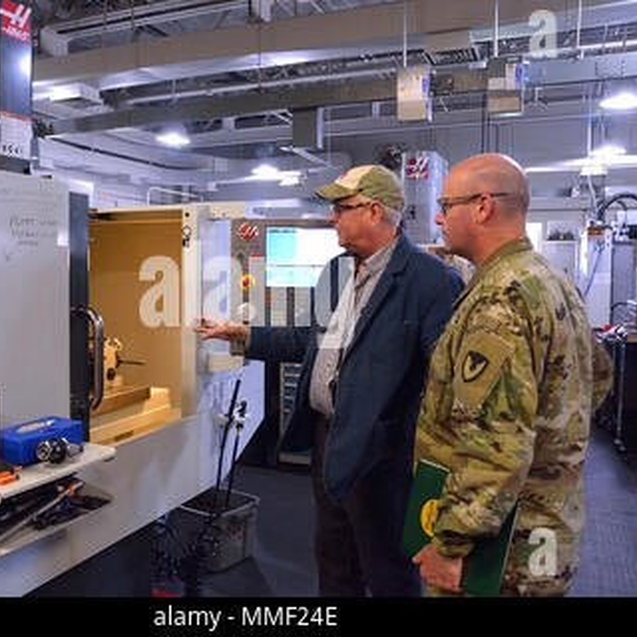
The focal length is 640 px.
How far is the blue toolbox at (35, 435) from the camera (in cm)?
151.8
